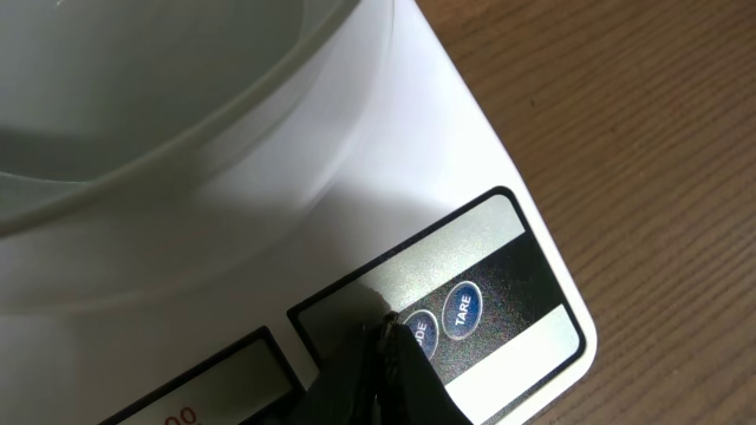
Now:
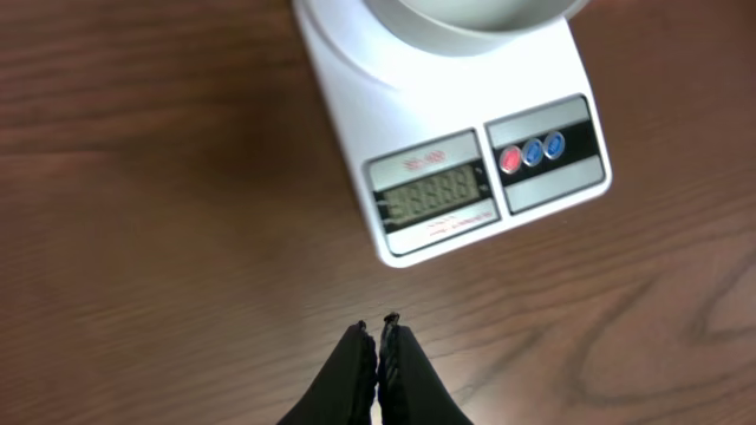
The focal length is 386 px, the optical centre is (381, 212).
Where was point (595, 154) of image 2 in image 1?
[557, 304]
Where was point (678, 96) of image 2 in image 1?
[680, 130]
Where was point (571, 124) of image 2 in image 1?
[492, 253]
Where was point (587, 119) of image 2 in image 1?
[524, 236]
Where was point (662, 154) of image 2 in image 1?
[677, 243]
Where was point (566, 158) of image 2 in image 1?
[495, 331]
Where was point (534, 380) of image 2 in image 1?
out of view
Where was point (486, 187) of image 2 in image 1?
out of view
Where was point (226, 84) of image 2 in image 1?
out of view
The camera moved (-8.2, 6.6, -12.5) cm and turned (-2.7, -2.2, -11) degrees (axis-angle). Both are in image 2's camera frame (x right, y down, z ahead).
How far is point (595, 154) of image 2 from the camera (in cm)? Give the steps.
Same point in image 1: (557, 304)
Lens distortion: small
Corrected for the turn = (557, 304) rotated by (2.7, 2.2, 11) degrees = (554, 320)
Parallax in y = 320 − 154 = 166 px
Pixels from centre = 320 − 212 = 108 px
Depth = (focal length × move down − pixels from centre × move ahead) ÷ parallax = (386 × 6.6 − 108 × (-12.5)) ÷ 166 = (2547.6 − (-1350)) ÷ 166 = 3897.6 ÷ 166 = 23.5 cm
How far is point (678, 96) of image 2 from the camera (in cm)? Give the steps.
Same point in image 1: (680, 130)
Lens distortion: small
Corrected for the turn = (680, 130) rotated by (2.7, 2.2, 11) degrees = (719, 171)
Parallax in y = 171 − 96 = 75 px
Pixels from centre = 171 − 212 = -41 px
Depth = (focal length × move down − pixels from centre × move ahead) ÷ parallax = (386 × 6.6 − (-41) × (-12.5)) ÷ 75 = (2547.6 − 512.5) ÷ 75 = 2035.1 ÷ 75 = 27.1 cm
